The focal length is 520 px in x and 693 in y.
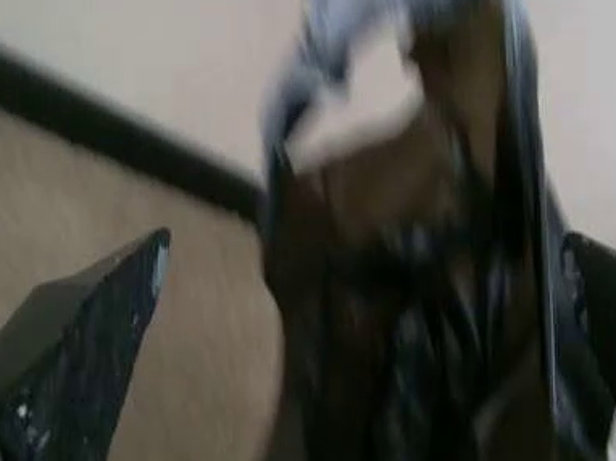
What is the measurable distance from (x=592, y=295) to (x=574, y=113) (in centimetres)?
63.3

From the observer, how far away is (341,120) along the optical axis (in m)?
0.603

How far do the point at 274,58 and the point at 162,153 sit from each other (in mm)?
148

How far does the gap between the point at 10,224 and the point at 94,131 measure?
11.5 cm

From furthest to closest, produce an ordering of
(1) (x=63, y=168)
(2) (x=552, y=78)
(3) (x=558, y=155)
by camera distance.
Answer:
(3) (x=558, y=155) > (2) (x=552, y=78) > (1) (x=63, y=168)

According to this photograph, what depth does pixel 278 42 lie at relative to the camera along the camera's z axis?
1.744ft

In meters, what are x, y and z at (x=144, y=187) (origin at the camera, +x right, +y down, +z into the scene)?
(-0.178, -0.035, 0.585)

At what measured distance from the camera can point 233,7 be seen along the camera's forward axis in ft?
1.640

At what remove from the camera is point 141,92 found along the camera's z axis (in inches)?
21.06

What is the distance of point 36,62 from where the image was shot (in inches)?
19.42

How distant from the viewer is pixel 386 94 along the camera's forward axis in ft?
1.950

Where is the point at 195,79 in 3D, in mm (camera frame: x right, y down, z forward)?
(-112, -114, 538)

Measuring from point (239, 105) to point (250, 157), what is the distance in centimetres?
6.0

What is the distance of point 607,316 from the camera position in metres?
0.106

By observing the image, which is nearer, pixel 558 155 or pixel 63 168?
pixel 63 168

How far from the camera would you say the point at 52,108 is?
0.519m

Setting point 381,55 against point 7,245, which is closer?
point 7,245
